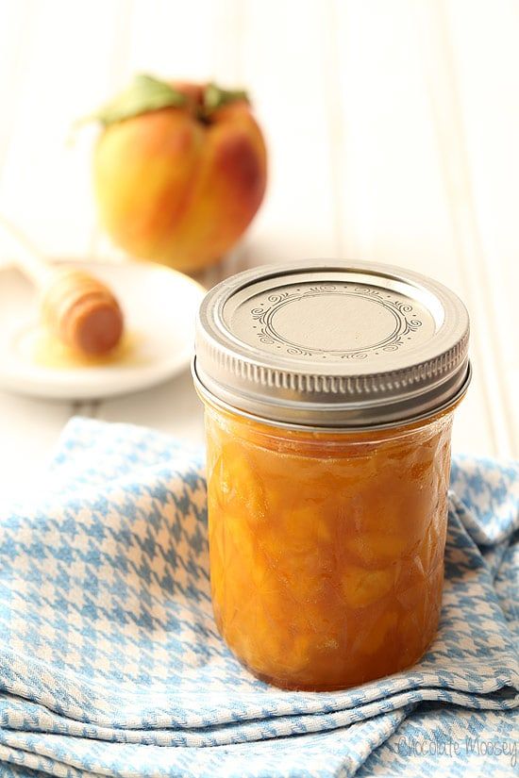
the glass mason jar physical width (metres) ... 0.064
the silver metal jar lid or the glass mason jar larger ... glass mason jar
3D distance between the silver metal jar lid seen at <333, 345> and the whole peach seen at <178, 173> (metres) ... 0.262
